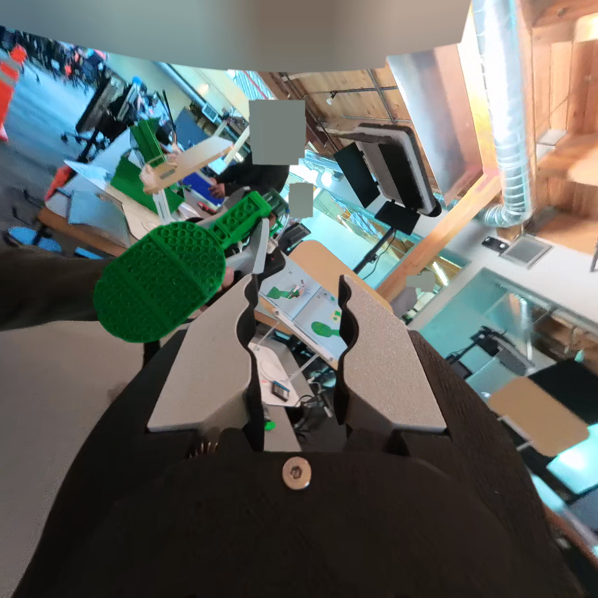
Is the distance from the camera to the spot at pixel (201, 286) greater than the distance to the spot at pixel (583, 546)? Answer: no
Tell me the distance from the camera to the spot at pixel (180, 240). Use millimetres. Number only. Answer: 179
Estimate the distance between the camera and the spot at pixel (443, 395). Use millimetres. Number only. Answer: 69
In this image, is the spot at pixel (381, 80) over 2800mm away from the camera? Answer: yes
From the camera, how far is the spot at pixel (379, 316)? Use millimetres. Number only. Answer: 100
what is distance of the spot at pixel (527, 332) to the camera
Use millimetres. Number only. Answer: 3498
